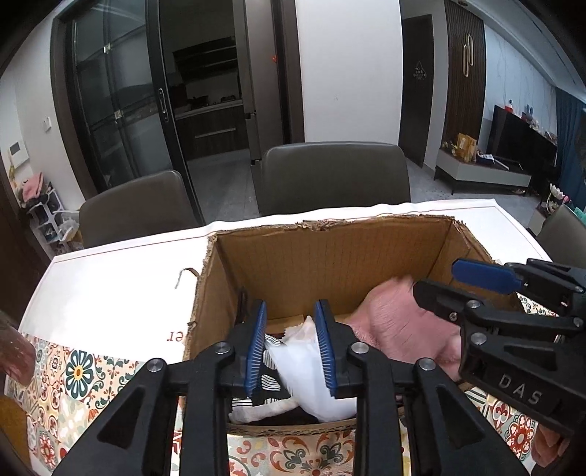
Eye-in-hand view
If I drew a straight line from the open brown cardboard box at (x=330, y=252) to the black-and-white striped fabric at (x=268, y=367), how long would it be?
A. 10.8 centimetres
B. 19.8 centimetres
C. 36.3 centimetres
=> A
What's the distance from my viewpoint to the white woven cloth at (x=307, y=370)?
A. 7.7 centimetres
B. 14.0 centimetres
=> B
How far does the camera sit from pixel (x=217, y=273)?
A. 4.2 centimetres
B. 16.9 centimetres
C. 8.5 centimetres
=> B
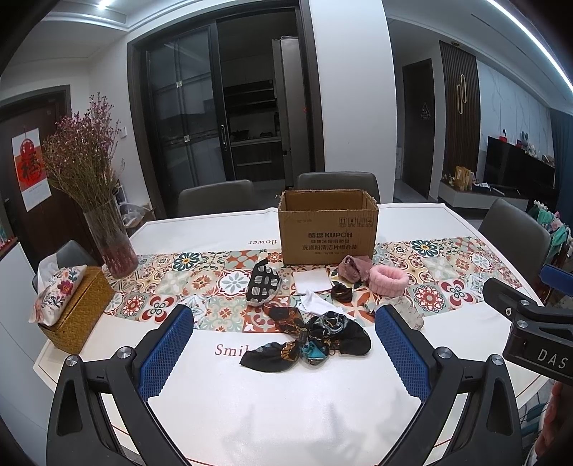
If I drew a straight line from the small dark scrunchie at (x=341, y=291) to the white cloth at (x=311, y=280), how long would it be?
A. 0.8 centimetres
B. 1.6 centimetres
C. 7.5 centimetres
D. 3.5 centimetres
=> C
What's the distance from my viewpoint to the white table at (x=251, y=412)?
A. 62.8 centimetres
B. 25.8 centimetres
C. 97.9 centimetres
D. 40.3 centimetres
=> B
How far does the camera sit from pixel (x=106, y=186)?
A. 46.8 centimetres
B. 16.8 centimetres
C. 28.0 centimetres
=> A
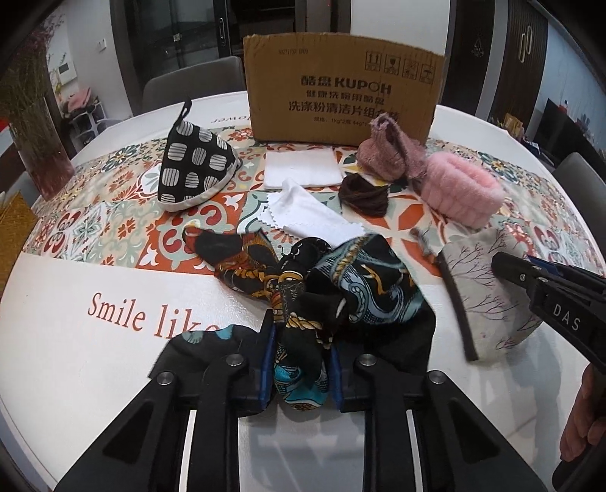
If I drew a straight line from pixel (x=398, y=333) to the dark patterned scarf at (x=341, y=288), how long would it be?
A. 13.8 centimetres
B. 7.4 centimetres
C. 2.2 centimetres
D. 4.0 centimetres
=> D
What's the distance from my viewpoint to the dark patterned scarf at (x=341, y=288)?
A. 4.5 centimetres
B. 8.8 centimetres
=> B
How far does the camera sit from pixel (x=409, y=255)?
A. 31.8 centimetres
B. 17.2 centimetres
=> B
